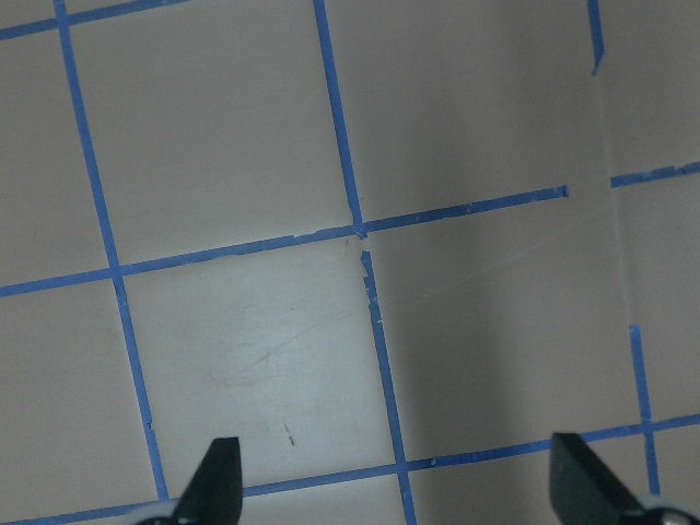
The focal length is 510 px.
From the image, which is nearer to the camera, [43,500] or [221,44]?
[221,44]

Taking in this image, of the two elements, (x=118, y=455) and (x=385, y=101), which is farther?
(x=118, y=455)

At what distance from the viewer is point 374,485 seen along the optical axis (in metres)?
0.501

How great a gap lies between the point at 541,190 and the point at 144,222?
37.5 cm

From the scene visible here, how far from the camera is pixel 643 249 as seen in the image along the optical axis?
0.471 m

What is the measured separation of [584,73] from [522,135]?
77mm

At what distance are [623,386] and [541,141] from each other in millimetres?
246

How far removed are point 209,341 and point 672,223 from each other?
1.478 ft

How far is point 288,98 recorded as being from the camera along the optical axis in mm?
468

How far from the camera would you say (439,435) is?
49.4 centimetres

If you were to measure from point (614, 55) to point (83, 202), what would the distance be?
0.510 meters

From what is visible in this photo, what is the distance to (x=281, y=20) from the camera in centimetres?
46.1

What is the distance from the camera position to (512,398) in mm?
488

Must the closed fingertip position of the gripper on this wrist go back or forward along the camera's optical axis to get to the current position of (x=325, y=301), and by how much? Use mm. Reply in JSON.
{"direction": "forward", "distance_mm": 324}

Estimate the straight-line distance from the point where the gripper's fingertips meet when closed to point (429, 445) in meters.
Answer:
0.361

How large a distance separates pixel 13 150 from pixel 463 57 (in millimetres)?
431

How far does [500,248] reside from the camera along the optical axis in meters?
0.474

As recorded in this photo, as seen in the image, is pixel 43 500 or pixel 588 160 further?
pixel 43 500

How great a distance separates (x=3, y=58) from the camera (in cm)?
47.1

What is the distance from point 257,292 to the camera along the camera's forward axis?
0.486m

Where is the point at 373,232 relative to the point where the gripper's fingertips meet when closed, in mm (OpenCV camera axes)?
(6, -86, 317)

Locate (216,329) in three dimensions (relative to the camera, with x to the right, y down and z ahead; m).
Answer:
(-0.135, 0.066, 0.491)

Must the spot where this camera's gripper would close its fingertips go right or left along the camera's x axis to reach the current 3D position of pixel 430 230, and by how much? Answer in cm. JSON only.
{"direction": "right", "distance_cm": 5.9}

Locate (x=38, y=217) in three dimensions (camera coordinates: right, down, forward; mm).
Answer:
(-303, -43, 484)

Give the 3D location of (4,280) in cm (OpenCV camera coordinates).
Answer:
(-34.1, 1.9, 49.2)
